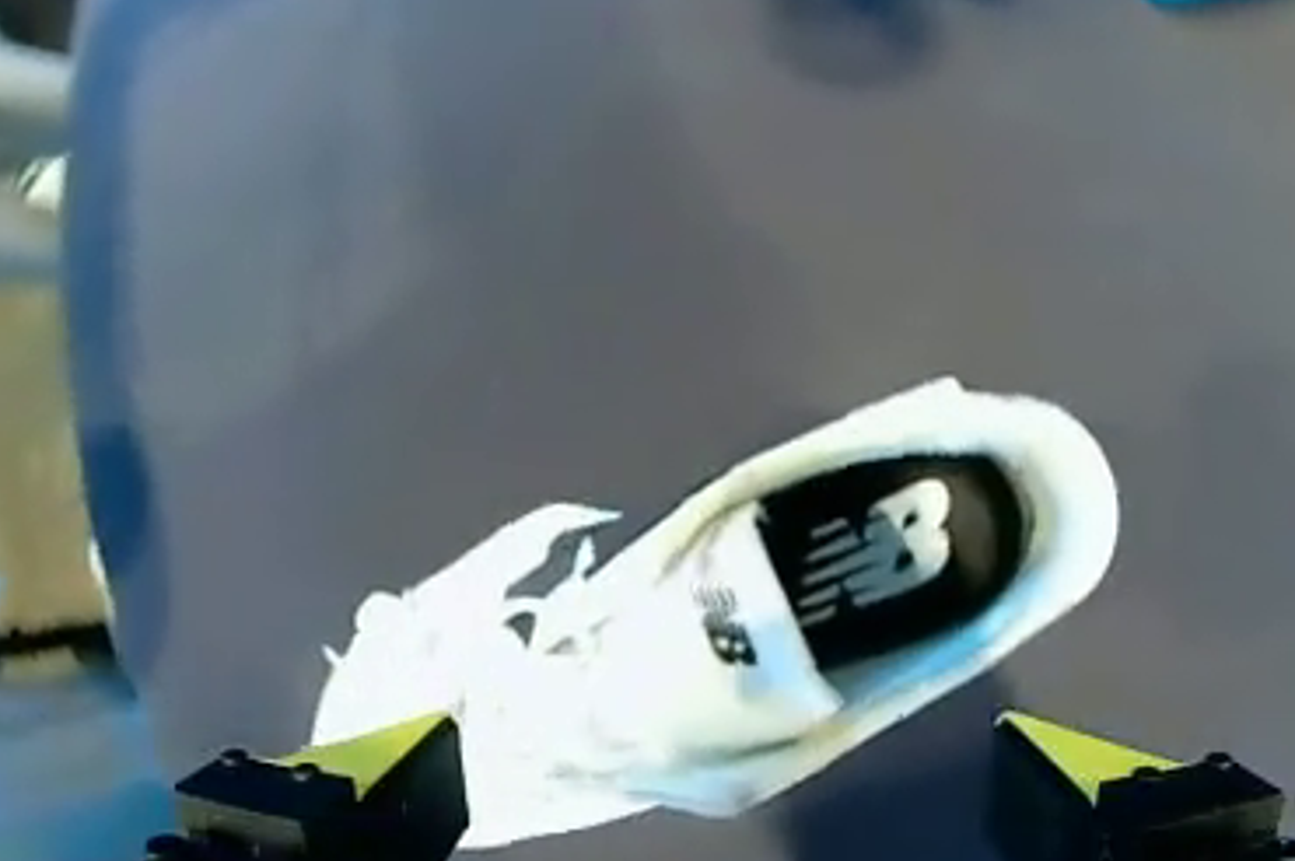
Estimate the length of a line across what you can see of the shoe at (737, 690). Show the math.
True size ≈ 7.7 cm
Edge pixels: (678, 506), (771, 796)
Size in the image = √((771 − 678)² + (796 − 506)²) = 305 px
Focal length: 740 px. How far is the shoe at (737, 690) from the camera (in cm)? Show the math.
Distance = focal length × true size ÷ size in the image = 740 × 7.7 ÷ 305 = 18.7 cm
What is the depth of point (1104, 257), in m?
0.26
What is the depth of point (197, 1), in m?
0.34
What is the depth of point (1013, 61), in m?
0.27
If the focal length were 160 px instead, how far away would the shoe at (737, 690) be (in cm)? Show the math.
Distance = focal length × true size ÷ size in the image = 160 × 7.7 ÷ 305 = 4.0 cm
